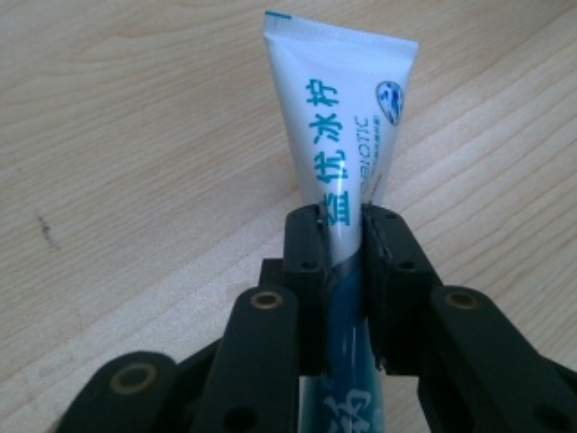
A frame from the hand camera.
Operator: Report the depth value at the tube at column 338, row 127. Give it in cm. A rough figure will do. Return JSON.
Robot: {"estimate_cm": 10}
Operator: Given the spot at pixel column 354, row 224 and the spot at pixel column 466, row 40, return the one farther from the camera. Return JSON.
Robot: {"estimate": "spot at pixel column 466, row 40"}
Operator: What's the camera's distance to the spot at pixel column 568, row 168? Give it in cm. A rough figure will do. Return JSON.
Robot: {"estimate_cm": 15}
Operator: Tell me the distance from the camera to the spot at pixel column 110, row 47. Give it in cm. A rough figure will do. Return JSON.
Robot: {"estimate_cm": 17}
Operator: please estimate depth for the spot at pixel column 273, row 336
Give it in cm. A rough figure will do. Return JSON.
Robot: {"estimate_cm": 6}
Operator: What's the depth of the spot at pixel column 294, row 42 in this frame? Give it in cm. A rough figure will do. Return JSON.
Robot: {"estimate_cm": 9}
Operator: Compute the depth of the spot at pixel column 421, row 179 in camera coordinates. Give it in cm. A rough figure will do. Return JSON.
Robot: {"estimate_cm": 15}
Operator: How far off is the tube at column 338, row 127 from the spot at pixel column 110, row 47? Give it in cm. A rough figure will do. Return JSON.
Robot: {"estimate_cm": 13}
